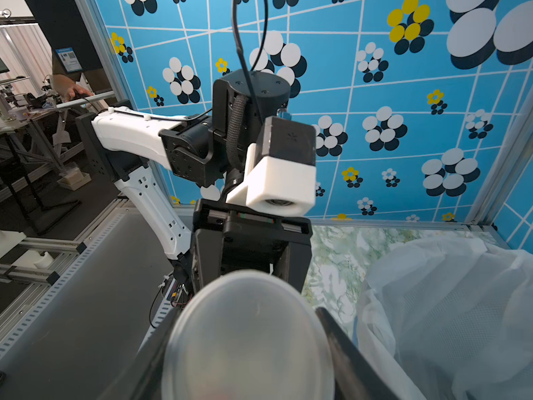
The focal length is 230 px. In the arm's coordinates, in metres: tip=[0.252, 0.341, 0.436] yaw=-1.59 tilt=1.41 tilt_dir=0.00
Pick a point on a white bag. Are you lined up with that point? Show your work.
White bag: pixel (449, 309)
Where the gripper would land, going straight down: (241, 320)
Gap right in the image ≈ 0.267 m
Gap up in the image ≈ 0.126 m
Image right, in the arm's axes = (cos(yaw), sin(yaw)) = (cos(-1.59), sin(-1.59)) = (-0.019, -1.000)
Image up, in the arm's axes = (-sin(yaw), cos(yaw)) = (1.000, -0.019)
Move = gap right · image right + gap up · image up = 0.267 · (-0.019, -1.000) + 0.126 · (1.000, -0.019) = (0.121, -0.269) m
Target = tip + move = (0.252, 0.341) + (0.121, -0.269) = (0.373, 0.072) m
Length of the move = √(0.121² + (-0.269)²) = 0.295 m
Lined up (within 0.02 m)? 0.295 ≥ 0.02, so no
